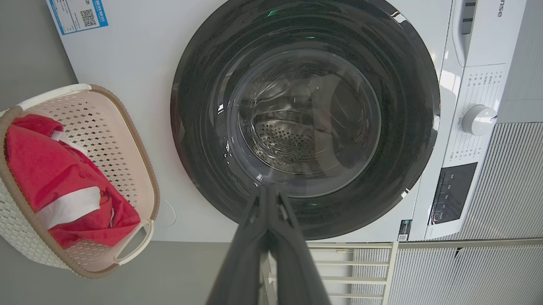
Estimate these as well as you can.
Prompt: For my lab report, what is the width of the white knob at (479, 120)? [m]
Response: 0.051

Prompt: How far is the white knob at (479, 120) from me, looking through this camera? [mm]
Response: 381

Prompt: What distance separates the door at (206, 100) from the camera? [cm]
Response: 40.7

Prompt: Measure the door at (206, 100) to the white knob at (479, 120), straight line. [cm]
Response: 46.1

